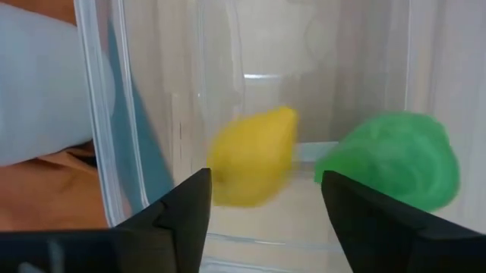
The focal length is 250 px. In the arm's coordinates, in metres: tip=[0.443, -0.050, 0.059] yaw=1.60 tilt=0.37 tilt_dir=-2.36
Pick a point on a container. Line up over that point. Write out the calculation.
Container: pixel (137, 114)
Spot straight below the gripper: (278, 160)
Gap right in the picture ~ -0.102 m
Gap up in the picture ~ 0.029 m
Picture right, in the arm's axes = (cos(yaw), sin(yaw)) = (cos(1.60), sin(1.60)) = (-0.029, 1.000)
Picture up, in the arm's axes = (-sin(yaw), cos(yaw)) = (-1.000, -0.029)
Move = gap right * picture right + gap up * picture up = -0.102 * (-0.029, 1.000) + 0.029 * (-1.000, -0.029) = (-0.026, -0.103) m
Goal = tip + move = (0.443, -0.050) + (-0.026, -0.103) = (0.417, -0.153) m
Length of the move = sqrt((-0.026)**2 + (-0.103)**2) = 0.106 m
Already lined up (within 0.02 m)? 0.106 >= 0.02, so no
